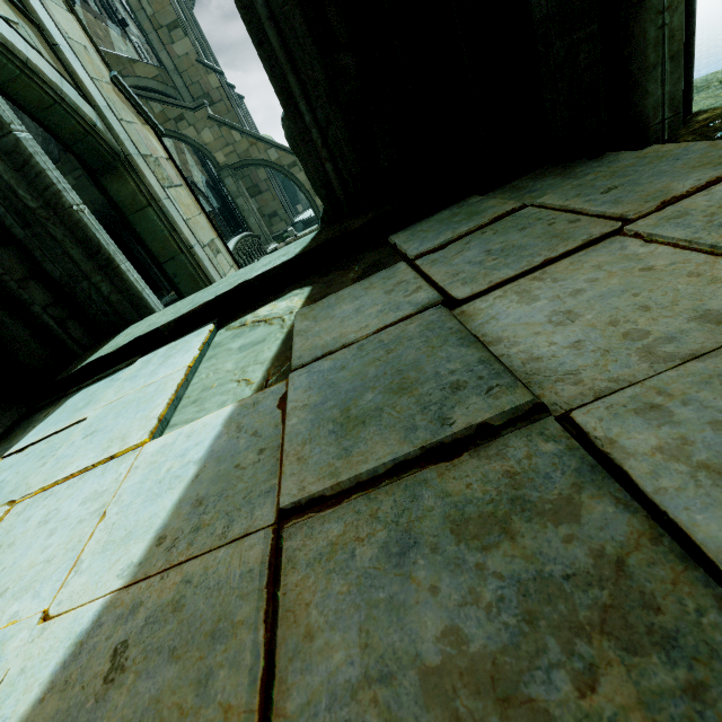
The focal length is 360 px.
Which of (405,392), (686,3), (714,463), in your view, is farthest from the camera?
(686,3)

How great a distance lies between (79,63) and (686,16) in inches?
331

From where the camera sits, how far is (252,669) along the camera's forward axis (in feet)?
2.33

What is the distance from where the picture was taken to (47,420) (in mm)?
2926

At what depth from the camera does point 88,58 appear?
22.3ft

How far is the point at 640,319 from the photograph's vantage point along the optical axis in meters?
1.09

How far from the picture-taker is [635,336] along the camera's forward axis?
1044mm

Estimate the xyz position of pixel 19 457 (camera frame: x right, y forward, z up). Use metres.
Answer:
(-2.37, 2.51, -0.67)

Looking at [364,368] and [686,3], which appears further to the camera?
[686,3]

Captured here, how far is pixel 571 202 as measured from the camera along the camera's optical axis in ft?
6.43

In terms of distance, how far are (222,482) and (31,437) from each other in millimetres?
2505

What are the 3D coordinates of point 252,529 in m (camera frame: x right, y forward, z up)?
(-0.31, 1.03, -0.48)

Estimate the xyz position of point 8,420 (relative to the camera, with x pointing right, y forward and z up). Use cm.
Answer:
(-309, 317, -52)

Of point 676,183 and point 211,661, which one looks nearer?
point 211,661

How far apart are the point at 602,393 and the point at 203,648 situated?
44.0 inches

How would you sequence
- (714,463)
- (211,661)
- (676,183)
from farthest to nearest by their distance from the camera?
(676,183), (211,661), (714,463)

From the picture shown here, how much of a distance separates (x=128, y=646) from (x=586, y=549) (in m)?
1.05

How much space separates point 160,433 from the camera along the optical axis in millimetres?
1923

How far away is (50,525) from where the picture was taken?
156cm

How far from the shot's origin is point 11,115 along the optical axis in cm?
348

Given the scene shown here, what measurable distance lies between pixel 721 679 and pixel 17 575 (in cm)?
201

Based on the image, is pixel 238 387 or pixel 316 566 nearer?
pixel 316 566

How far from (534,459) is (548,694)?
0.44 meters
